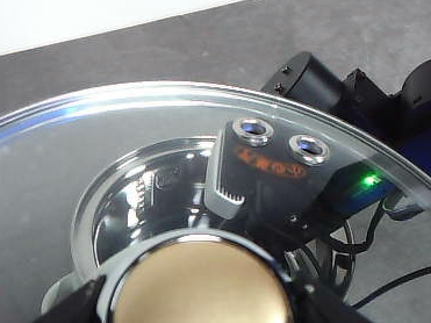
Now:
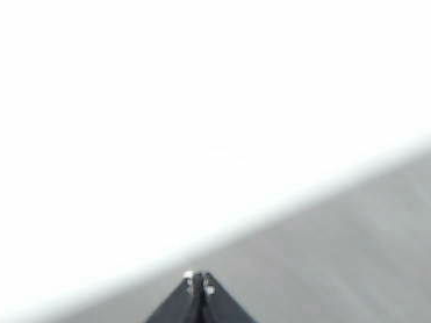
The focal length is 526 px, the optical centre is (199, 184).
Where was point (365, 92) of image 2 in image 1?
out of view
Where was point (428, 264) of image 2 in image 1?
hidden
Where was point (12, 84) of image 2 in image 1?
out of view
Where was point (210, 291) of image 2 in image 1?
on the gripper
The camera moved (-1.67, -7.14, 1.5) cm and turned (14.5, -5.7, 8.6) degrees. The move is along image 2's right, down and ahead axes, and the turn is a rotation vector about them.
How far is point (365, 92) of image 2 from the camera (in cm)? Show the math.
In image 1: out of view, so can't triangulate
Depth by eye: about 107.3 cm
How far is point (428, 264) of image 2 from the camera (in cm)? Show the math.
In image 1: hidden, so can't triangulate
Depth by eye: about 78.0 cm
